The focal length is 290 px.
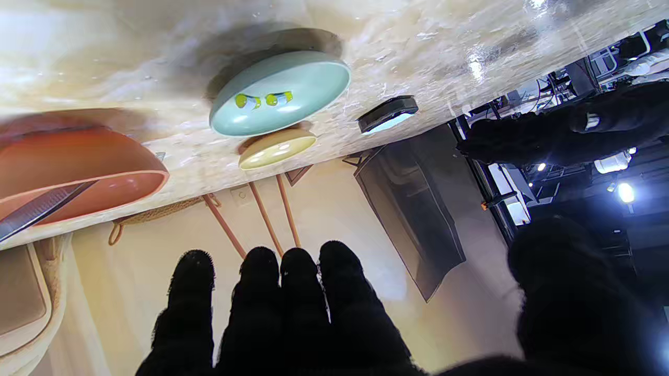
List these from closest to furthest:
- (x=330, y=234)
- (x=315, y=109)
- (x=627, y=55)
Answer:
(x=315, y=109) → (x=330, y=234) → (x=627, y=55)

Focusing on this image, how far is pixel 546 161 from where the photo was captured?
0.954ft

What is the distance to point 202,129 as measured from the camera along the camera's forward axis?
0.237 metres

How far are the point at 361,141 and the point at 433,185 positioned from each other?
428 millimetres

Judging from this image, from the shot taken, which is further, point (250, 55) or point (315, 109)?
point (315, 109)

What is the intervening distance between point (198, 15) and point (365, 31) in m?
0.104

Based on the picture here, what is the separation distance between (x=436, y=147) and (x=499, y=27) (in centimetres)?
74.4

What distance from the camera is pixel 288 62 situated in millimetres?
148

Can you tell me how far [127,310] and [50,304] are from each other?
9.0cm

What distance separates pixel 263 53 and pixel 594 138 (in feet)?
1.011

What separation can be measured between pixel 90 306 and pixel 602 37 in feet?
3.135

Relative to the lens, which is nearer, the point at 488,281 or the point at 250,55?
the point at 250,55

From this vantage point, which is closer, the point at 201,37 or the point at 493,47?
the point at 201,37

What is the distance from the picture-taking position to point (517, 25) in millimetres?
275

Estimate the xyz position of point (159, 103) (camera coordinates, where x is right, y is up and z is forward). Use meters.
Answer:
(-0.098, 0.050, 0.172)

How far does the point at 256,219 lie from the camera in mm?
601

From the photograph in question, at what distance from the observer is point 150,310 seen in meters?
0.437

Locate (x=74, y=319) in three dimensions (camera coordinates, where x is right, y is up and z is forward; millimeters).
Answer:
(-334, -180, 380)

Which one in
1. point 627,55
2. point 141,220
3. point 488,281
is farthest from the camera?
point 627,55

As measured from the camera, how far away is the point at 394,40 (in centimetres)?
20.9

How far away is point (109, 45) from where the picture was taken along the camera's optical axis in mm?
115

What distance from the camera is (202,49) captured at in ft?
0.457

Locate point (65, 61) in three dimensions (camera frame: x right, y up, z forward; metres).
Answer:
(-0.104, 0.051, 0.114)
